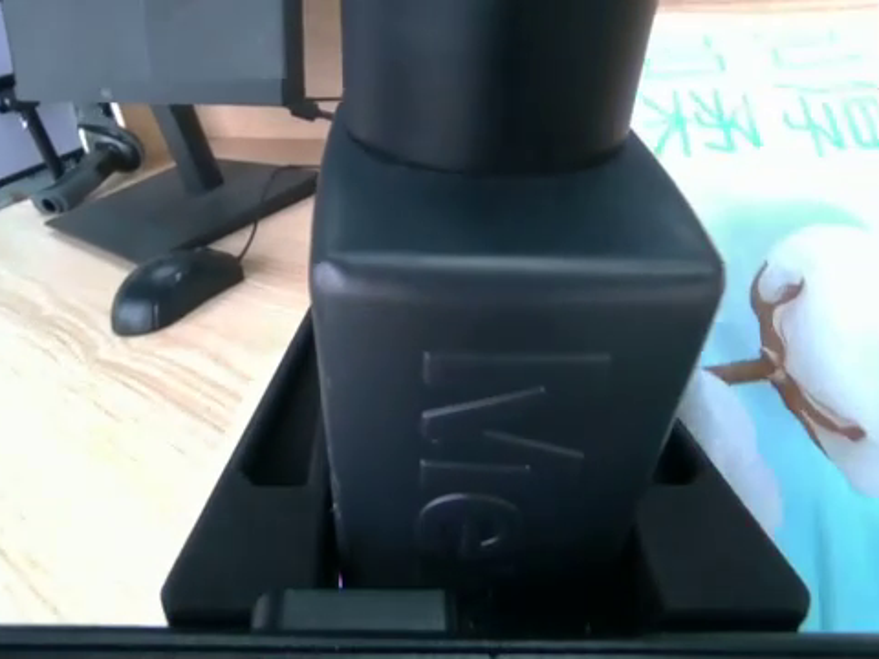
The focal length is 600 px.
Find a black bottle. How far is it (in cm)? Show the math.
Position in the image: (515, 264)
Edges: (314, 296), (718, 296)
Apparent size = 718 - 314 = 404 px
True size: about 3.6 cm
Distance = focal length * true size / apparent size = 600 * 3.6 / 404 = 5.3 cm
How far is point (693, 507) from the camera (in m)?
0.078
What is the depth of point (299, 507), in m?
0.076
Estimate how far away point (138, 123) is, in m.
0.757
